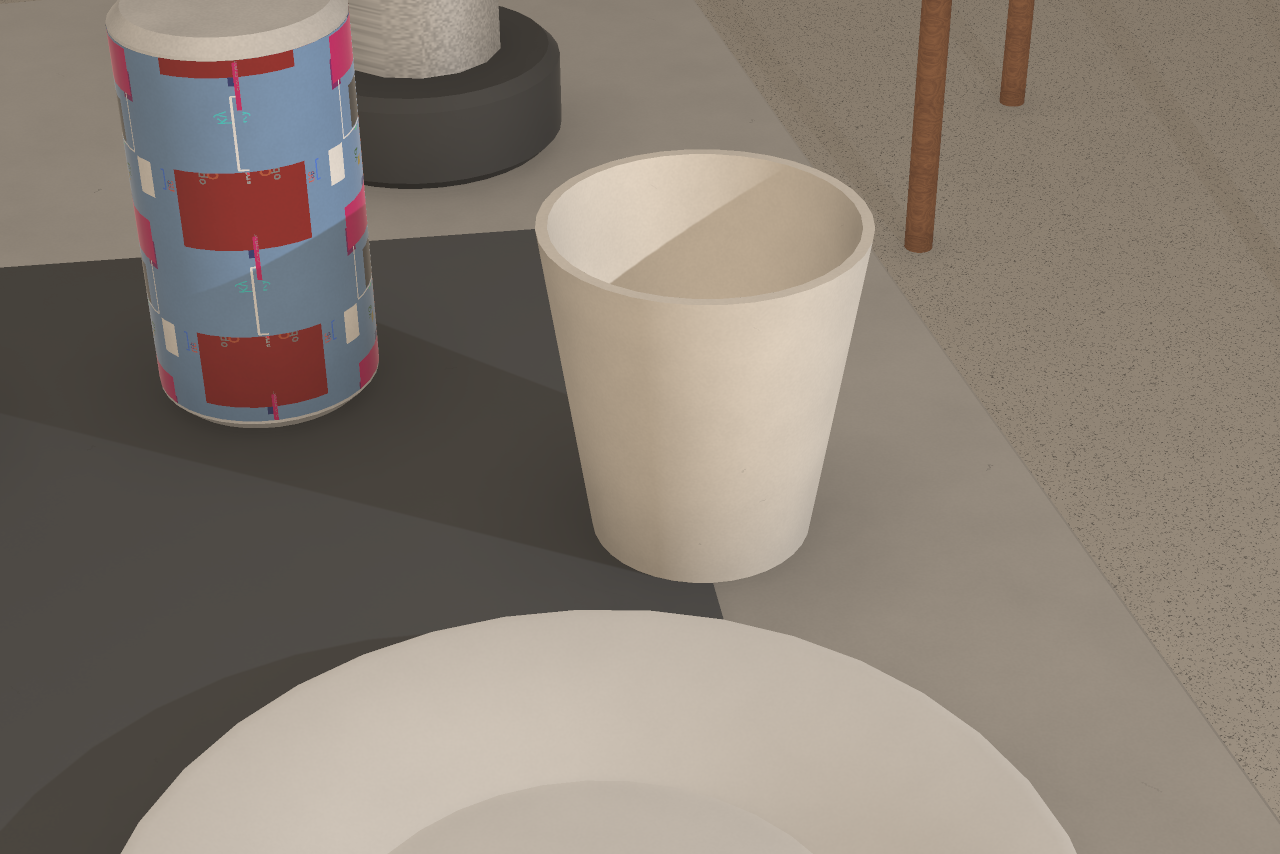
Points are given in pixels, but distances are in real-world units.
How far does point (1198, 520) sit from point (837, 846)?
1273mm

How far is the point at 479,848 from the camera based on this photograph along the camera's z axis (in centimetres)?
45.5

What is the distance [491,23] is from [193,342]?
213mm

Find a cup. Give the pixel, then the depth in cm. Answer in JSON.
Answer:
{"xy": [703, 376], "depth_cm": 49.7}

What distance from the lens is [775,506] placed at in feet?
1.747

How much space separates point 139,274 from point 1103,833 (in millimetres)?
379

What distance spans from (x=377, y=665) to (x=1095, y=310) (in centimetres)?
155.0

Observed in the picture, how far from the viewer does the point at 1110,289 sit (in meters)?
1.980

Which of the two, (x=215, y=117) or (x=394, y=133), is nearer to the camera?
(x=215, y=117)

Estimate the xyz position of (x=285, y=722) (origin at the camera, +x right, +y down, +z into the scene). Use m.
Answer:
(-0.081, 0.067, 0.470)

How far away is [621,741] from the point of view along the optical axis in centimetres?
47.9

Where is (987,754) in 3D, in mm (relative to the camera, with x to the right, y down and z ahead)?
(77, 73, 458)

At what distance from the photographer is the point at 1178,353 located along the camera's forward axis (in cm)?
187.9

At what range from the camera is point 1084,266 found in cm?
202.0

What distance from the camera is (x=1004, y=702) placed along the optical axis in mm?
503

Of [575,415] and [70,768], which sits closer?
[70,768]

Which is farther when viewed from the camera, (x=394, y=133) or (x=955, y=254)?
(x=955, y=254)

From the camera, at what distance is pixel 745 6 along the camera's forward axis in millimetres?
2602
